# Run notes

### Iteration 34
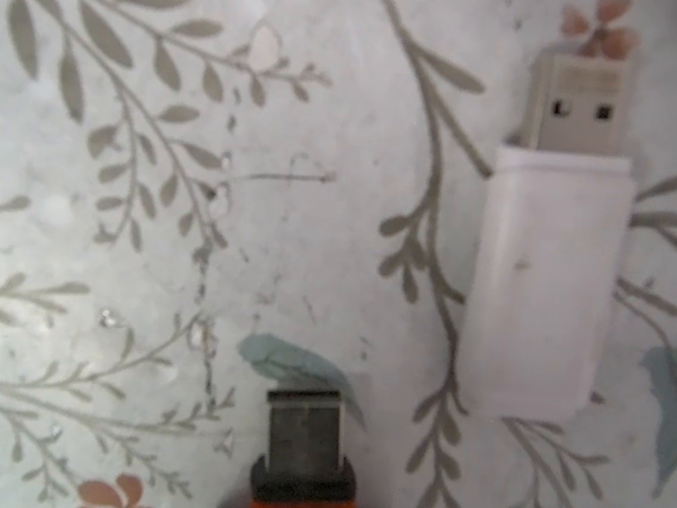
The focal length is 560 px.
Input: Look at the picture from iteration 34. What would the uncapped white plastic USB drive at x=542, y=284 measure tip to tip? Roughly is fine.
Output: A ruler laid along the uncapped white plastic USB drive at x=542, y=284 would read about 5 cm.

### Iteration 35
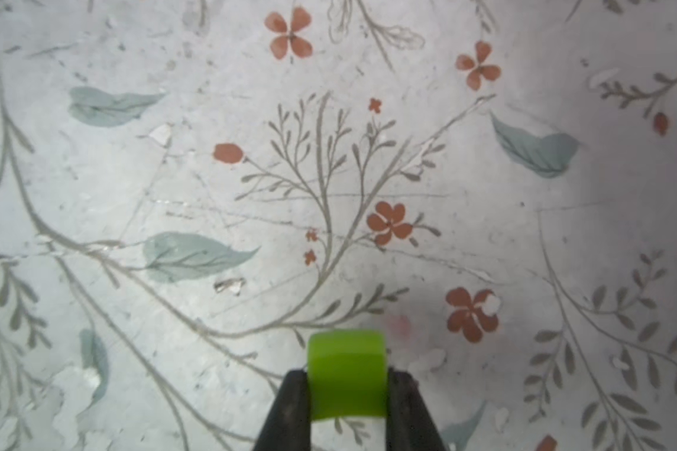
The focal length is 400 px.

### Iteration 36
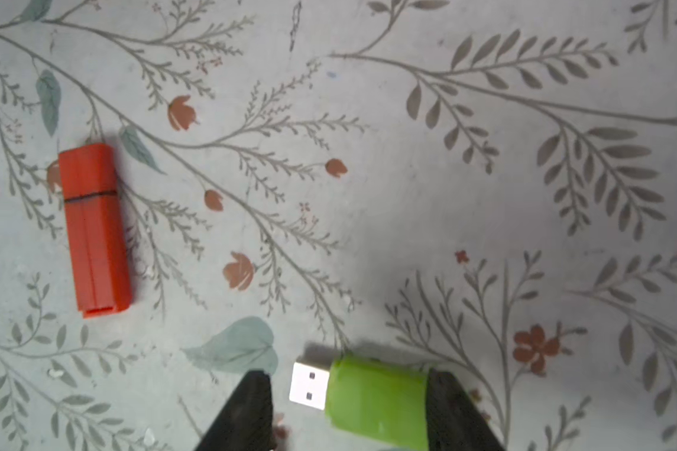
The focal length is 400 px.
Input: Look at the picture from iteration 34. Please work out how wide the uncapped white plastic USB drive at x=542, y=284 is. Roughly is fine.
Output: Side to side, the width of the uncapped white plastic USB drive at x=542, y=284 is about 2 cm.
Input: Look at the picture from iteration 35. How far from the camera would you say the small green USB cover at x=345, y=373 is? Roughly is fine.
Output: The camera depth at the small green USB cover at x=345, y=373 is 9 cm.
